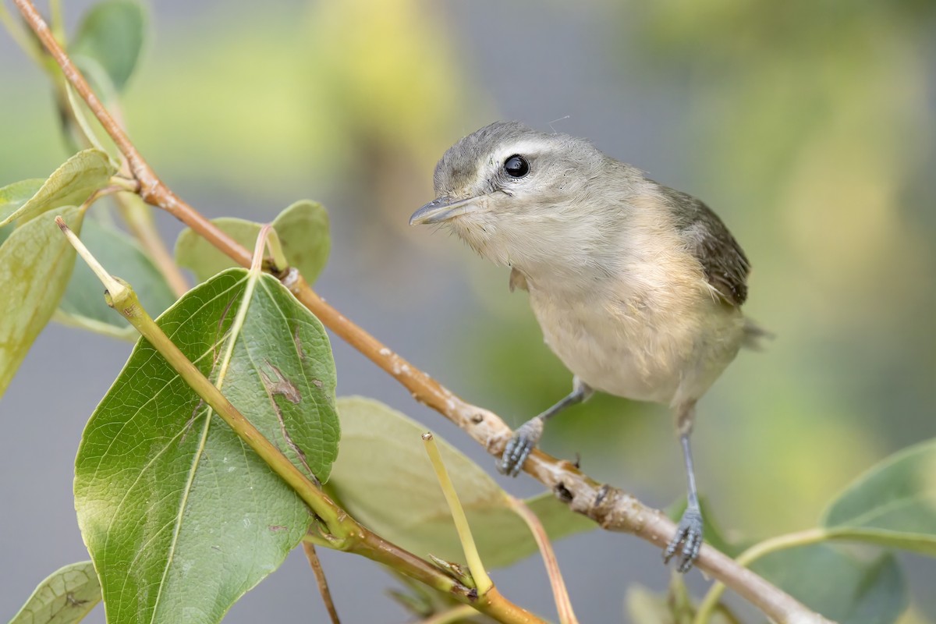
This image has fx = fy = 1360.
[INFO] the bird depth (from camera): 9.1 inches
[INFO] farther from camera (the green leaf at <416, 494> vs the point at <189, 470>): the green leaf at <416, 494>
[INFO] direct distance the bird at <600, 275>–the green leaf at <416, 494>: 1.9 inches
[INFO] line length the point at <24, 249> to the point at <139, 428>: 1.1 inches
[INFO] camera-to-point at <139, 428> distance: 6.8 inches
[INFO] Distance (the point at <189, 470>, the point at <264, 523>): 0.5 inches
